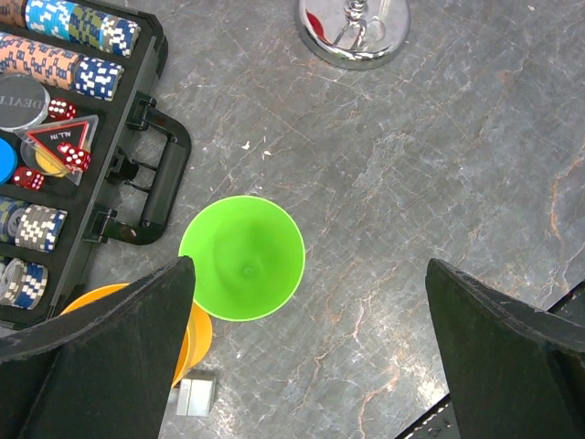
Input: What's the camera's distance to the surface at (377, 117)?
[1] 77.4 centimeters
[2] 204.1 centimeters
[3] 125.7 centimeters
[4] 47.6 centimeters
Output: 4
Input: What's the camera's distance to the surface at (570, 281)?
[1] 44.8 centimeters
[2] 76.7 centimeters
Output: 1
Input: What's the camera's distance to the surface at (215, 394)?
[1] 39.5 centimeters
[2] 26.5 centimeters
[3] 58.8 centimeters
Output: 1
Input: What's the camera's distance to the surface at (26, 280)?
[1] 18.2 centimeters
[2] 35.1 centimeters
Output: 2
